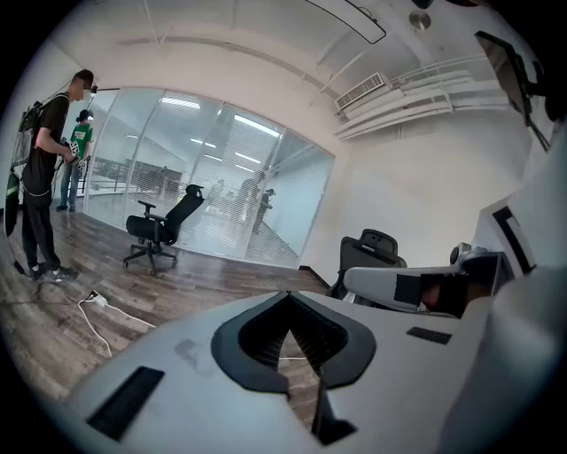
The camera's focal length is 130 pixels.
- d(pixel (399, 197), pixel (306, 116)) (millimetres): 2054
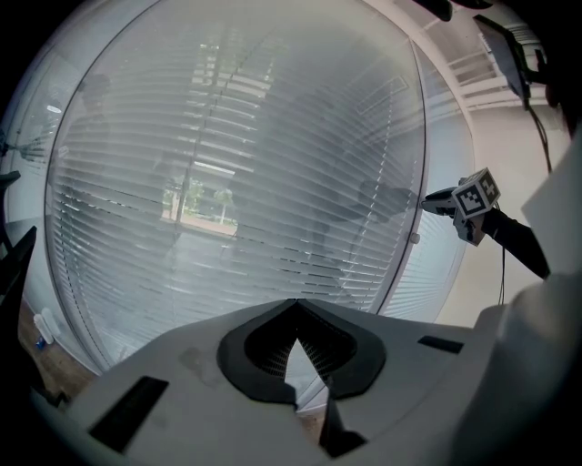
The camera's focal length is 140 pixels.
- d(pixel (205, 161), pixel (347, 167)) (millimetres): 269
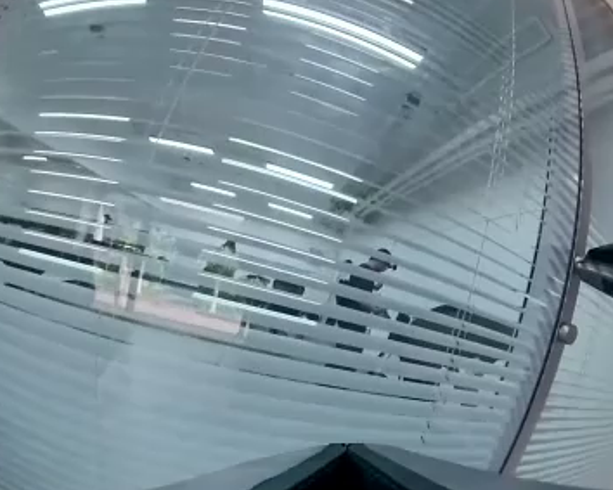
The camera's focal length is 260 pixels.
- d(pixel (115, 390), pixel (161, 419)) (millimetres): 57
